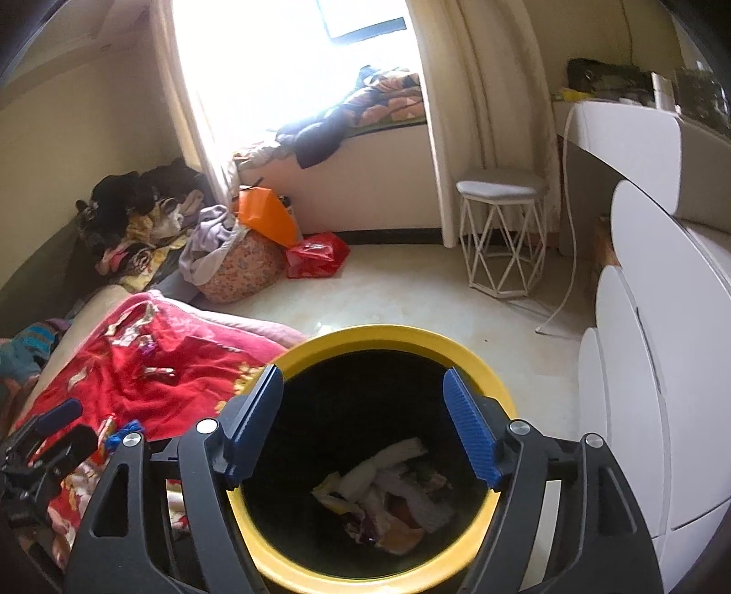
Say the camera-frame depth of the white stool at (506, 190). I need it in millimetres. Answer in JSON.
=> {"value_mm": 772}
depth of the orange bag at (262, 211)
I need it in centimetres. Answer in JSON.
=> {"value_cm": 144.0}
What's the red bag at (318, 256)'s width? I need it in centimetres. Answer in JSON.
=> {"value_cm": 36.3}
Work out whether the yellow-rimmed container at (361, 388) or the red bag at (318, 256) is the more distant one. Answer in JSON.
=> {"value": "red bag"}
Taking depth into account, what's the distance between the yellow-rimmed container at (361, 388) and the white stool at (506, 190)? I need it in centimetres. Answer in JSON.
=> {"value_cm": 78.8}
